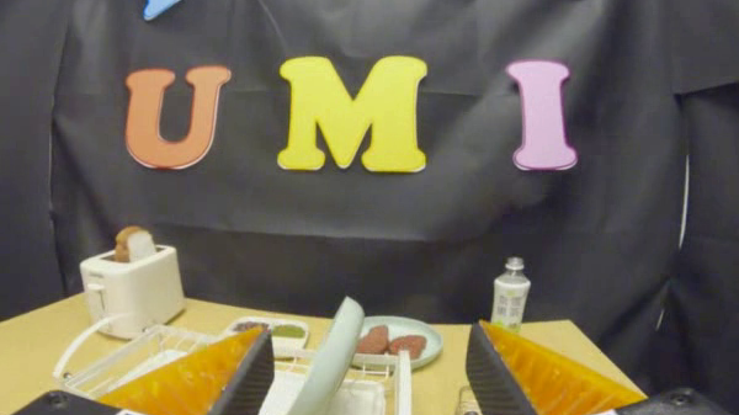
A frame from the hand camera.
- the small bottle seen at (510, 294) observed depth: 61.9 centimeters
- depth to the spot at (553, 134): 87.0 centimeters
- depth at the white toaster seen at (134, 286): 61.2 centimeters
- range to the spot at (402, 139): 89.7 centimeters
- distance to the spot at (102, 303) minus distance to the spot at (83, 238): -37.7 centimeters
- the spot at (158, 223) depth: 94.5 centimeters
